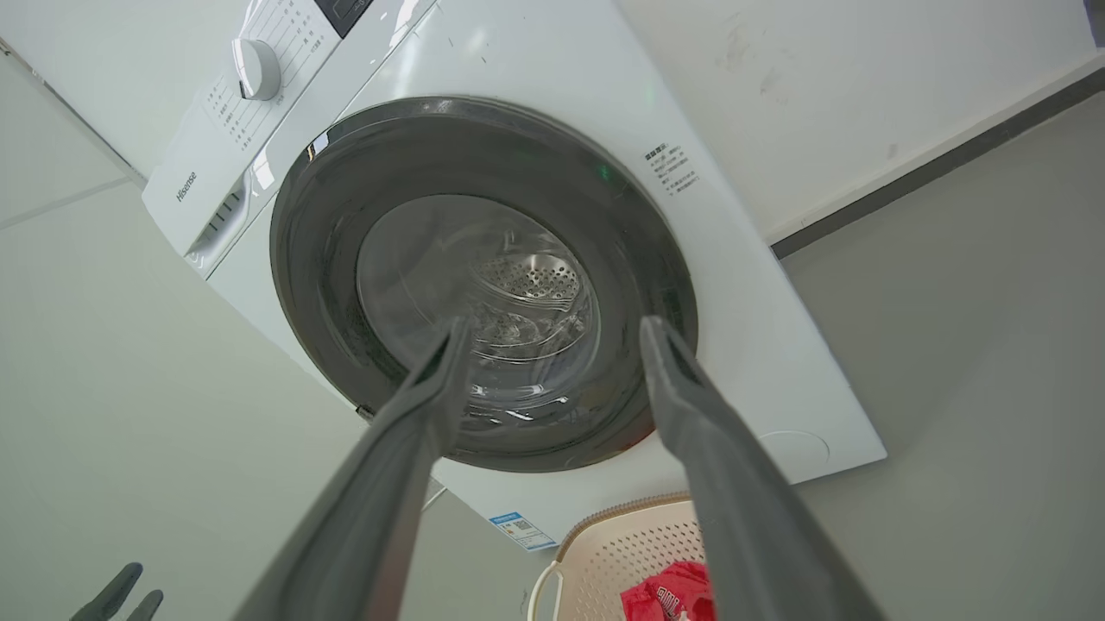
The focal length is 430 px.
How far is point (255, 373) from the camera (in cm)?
119.0
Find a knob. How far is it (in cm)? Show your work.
Pixel: (255, 57)
Endpoints: (236, 72), (278, 63)
Apparent size = √((278 − 236)² + (72 − 63)²) = 43 px
True size ≈ 4.0 cm
Distance from the camera = focal length × true size ÷ apparent size = 430 × 4.0 ÷ 43 = 40.0 cm
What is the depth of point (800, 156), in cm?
89.4
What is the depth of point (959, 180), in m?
0.819
